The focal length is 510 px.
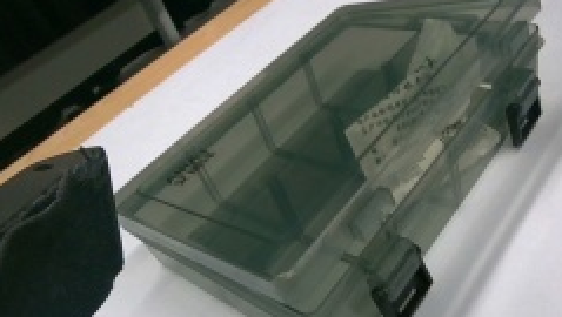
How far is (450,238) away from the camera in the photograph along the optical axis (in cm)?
22.3

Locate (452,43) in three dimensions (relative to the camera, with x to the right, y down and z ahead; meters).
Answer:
(0.086, -0.057, 0.250)

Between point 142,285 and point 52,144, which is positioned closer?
point 142,285

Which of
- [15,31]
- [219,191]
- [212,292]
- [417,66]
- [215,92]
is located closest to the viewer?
[212,292]

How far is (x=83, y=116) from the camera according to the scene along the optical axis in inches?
20.30

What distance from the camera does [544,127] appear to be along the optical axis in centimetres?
25.7

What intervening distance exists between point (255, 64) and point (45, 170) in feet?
1.172

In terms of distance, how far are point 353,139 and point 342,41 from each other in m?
0.115

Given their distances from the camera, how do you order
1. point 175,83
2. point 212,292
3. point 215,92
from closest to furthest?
1. point 212,292
2. point 215,92
3. point 175,83

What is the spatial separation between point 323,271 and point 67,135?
0.395 metres

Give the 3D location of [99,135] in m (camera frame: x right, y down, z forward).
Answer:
(-0.143, -0.018, 0.424)

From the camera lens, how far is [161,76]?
0.530m

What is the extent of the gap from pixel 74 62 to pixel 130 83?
4.475ft

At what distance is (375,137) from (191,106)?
0.681 ft

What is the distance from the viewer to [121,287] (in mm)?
275

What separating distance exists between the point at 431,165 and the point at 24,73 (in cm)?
171.6

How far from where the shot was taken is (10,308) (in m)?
0.068

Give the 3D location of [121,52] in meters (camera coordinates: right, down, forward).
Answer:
(-0.564, -0.374, 1.902)

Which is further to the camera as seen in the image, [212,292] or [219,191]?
[219,191]

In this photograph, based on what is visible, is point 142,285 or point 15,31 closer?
point 142,285

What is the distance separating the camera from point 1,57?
1758mm

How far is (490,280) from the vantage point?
199 millimetres

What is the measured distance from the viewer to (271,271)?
0.162m
